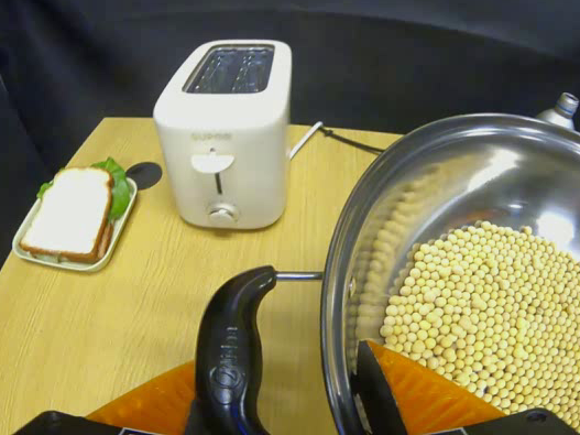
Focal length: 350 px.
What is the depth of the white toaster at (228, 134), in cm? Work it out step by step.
Real size ≈ 11.2 cm
Endpoints: (157, 134), (287, 135)
Size in the image = √((287 − 157)² + (135 − 134)²) = 130 px
Depth = focal length × real size / size in the image = 350 × 11.2 / 130 = 30.2 cm
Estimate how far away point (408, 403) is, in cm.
9.4
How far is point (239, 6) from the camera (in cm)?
45.1
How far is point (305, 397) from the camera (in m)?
0.26
